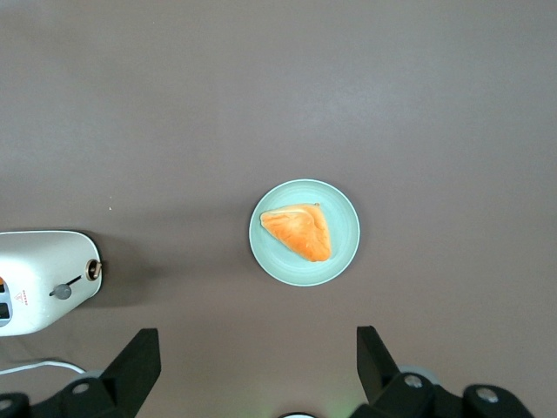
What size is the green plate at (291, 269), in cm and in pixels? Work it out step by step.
Physical size ≈ 20.2 cm
Edges: (249, 232), (359, 232)
Size in pixels = 359 − 249 = 110 px
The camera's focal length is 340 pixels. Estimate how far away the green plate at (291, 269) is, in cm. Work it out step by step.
Distance = focal length × physical size ÷ size in pixels = 340 × 20.2 ÷ 110 = 62.4 cm
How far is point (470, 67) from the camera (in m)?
0.58
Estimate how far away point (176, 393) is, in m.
0.70
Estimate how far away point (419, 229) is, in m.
0.63
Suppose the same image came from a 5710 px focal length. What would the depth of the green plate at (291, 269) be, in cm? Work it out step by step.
Distance = focal length × physical size ÷ size in pixels = 5710 × 20.2 ÷ 110 = 1048.6 cm
